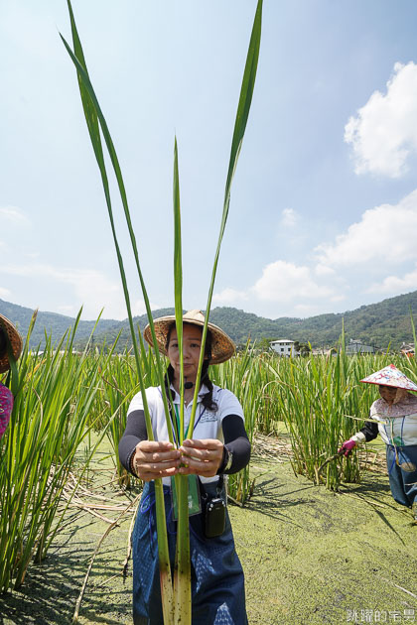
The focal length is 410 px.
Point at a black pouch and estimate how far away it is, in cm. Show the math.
Location: (213, 511)
Endpoints: (212, 537), (220, 475)
Size in the image = √((220 − 212)² + (537 − 475)²) = 63 px
True size ≈ 20.6 cm
Distance = focal length × true size / size in the image = 410 × 20.6 / 63 = 134.1 cm
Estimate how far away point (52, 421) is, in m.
1.684
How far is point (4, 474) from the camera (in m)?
1.555
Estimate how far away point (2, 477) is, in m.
1.556
